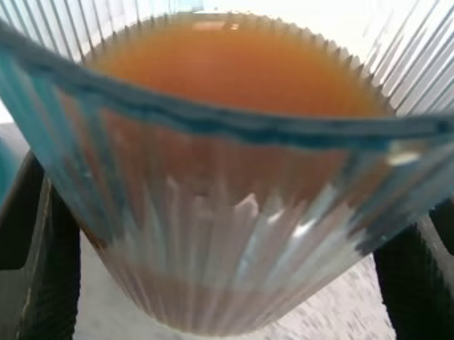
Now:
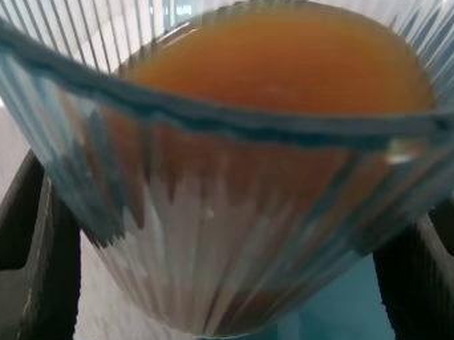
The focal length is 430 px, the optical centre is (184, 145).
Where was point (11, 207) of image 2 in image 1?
on the gripper
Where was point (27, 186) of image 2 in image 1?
on the gripper
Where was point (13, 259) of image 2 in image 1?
on the gripper
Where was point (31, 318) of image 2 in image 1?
on the gripper
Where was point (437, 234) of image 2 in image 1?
on the gripper
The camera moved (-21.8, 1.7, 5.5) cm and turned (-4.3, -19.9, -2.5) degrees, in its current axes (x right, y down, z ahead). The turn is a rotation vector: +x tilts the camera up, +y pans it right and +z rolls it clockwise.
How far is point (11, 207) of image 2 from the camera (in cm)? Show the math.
Same point in image 1: it moves with the camera, so can't triangulate
Depth: about 8.8 cm
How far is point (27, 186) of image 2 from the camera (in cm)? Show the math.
Same point in image 1: it moves with the camera, so can't triangulate
Depth: about 9.3 cm
